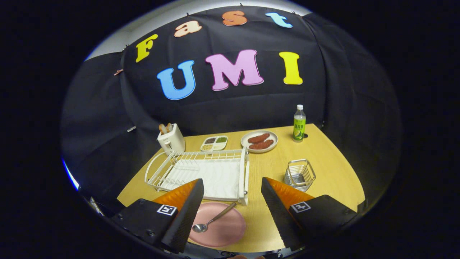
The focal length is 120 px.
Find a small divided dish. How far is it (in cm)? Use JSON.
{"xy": [214, 142], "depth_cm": 68.7}
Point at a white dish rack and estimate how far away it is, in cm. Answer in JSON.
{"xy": [201, 172], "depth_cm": 49.0}
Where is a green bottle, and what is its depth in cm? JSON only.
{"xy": [299, 123], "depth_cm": 49.7}
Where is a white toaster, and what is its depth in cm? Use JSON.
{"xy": [171, 138], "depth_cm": 57.9}
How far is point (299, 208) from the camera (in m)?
0.060
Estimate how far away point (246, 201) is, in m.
0.314
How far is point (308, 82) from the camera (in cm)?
67.5
